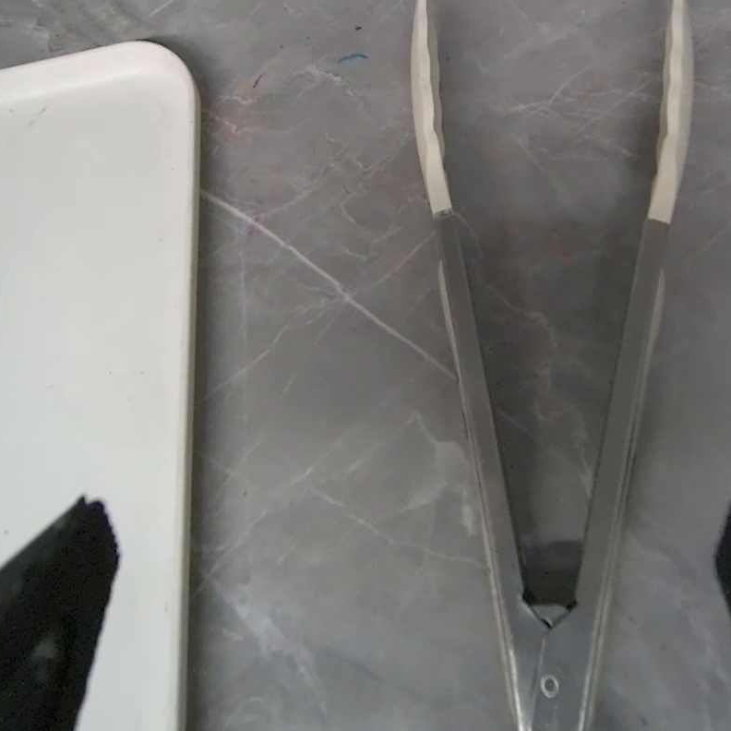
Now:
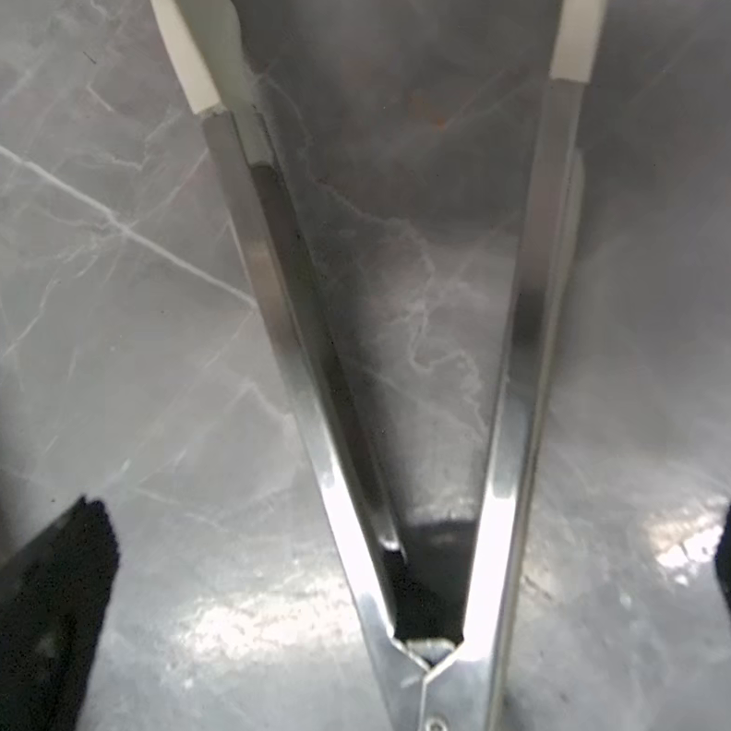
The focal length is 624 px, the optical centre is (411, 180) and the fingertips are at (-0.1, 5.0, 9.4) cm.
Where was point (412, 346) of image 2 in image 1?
[538, 401]
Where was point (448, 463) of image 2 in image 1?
[558, 494]
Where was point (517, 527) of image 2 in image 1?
[616, 531]
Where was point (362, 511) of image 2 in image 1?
[503, 511]
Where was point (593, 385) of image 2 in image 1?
[670, 448]
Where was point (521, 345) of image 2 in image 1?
[621, 396]
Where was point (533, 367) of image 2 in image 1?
[630, 413]
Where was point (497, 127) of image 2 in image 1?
[605, 262]
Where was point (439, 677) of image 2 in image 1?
[555, 637]
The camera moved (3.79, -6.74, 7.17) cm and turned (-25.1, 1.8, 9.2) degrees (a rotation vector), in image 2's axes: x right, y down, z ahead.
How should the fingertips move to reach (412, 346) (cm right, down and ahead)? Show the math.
Same point in image 1: (538, 401)
Lens distortion: small
Corrected for the turn = (538, 401) rotated by (25.1, -1.8, -9.2) degrees = (522, 99)
Disparity in y = 99 - 346 = -247 px
Pixels from centre = 99 - 180 = -81 px
Depth = (focal length · move down - pixels from centre · move ahead) / disparity = (624 · (-6.74) - (-81) · 7.17) / (-247) = (-4205.76 - (-580.77)) / (-247) = -3624.99 / (-247) = 14.7 cm
Right of the camera ≈ 0.0 cm
Down from the camera ≈ 3.7 cm
Offset = (right, down, depth) - fingertips = (0.0, 3.7, 14.7) - (-0.1, 5.0, 9.4) = (0.1, -1.3, 5.3) cm
Would closing now pinch that exact spot? no
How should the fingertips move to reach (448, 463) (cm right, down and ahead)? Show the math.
Same point in image 1: (558, 494)
Lens distortion: small
Corrected for the turn = (558, 494) rotated by (25.1, -1.8, -9.2) degrees = (546, 175)
Disparity in y = 175 - 463 = -288 px
Pixels from centre = 175 - 180 = -5 px
Depth = (focal length · move down - pixels from centre · move ahead) / disparity = (624 · (-6.74) - (-5) · 7.17) / (-288) = (-4205.76 - (-35.85)) / (-288) = -4169.91 / (-288) = 14.5 cm
Right of the camera ≈ 0.9 cm
Down from the camera ≈ 6.2 cm
Offset = (right, down, depth) - fingertips = (0.9, 6.2, 14.5) - (-0.1, 5.0, 9.4) = (1.0, 1.2, 5.1) cm
Would closing now pinch that exact spot? no
